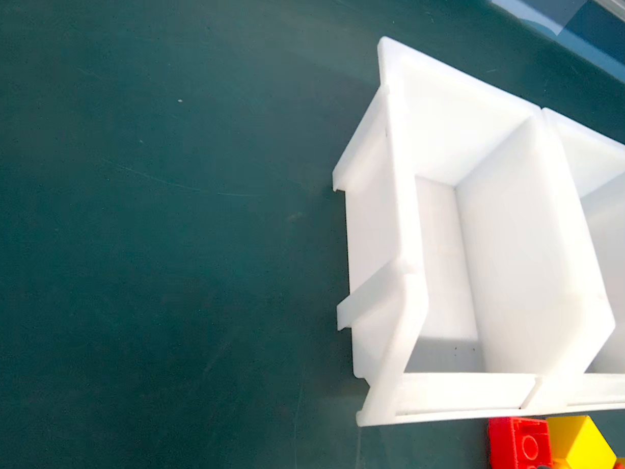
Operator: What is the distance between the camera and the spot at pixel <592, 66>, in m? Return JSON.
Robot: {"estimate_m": 0.471}
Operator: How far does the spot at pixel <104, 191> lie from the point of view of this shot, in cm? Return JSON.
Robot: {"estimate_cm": 18.9}
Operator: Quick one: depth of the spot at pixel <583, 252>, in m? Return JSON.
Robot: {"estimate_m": 0.173}
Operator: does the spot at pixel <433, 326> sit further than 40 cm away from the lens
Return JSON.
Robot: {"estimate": false}
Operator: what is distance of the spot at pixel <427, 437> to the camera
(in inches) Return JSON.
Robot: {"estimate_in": 7.2}
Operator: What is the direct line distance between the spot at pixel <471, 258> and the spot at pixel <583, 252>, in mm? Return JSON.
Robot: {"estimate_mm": 75}
